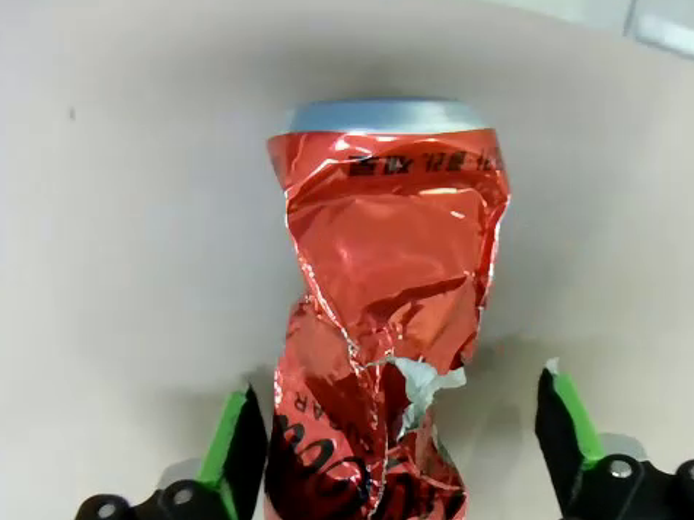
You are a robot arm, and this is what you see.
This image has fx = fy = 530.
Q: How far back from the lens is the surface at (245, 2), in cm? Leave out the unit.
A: 13.5
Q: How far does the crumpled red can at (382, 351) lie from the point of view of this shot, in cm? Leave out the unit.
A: 9.6
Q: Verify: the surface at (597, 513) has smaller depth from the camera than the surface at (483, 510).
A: yes
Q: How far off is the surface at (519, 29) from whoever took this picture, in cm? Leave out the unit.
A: 13.6
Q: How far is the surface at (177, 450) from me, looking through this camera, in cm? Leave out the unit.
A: 15.4
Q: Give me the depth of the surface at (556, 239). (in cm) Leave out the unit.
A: 14.5
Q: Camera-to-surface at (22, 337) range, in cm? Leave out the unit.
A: 15.1
